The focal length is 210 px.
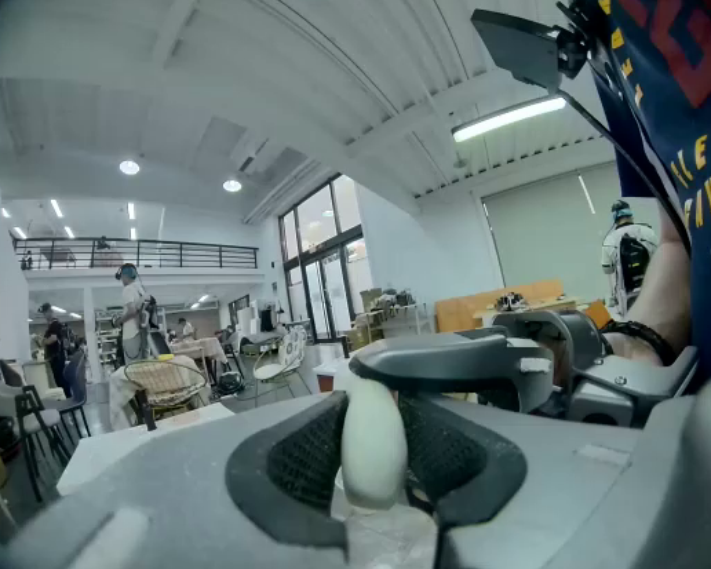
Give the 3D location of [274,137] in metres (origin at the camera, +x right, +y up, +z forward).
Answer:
(-0.698, 1.260, 1.522)

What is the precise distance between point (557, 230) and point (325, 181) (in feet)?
18.027

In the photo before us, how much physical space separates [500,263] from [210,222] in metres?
7.828

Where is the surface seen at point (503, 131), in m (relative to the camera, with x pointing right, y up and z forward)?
(1.840, 1.965, 1.932)

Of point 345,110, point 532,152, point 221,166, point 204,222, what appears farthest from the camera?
point 204,222

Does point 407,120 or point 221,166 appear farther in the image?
point 221,166

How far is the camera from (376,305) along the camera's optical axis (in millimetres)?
3619

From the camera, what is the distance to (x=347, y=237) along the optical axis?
5.038 m

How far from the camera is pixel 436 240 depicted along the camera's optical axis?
3421 millimetres

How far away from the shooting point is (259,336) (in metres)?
5.412

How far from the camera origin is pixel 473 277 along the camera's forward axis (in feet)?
10.033

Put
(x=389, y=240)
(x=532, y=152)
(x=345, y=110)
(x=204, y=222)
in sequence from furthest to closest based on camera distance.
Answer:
(x=204, y=222), (x=389, y=240), (x=532, y=152), (x=345, y=110)

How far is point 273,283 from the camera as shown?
6.537 metres

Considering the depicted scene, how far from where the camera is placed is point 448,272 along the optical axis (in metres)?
3.305

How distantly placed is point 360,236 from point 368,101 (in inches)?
133.51

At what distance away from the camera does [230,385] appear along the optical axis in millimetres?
2327

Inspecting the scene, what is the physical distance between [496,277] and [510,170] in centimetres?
177.5

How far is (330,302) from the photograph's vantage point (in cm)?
553.5

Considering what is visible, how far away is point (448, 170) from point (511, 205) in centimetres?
116.8

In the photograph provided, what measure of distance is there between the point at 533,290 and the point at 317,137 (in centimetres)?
324.8

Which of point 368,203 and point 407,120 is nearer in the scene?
point 407,120

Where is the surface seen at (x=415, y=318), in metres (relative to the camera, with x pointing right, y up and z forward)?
(0.924, -0.532, 3.103)

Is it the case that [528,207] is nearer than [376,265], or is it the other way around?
[528,207]
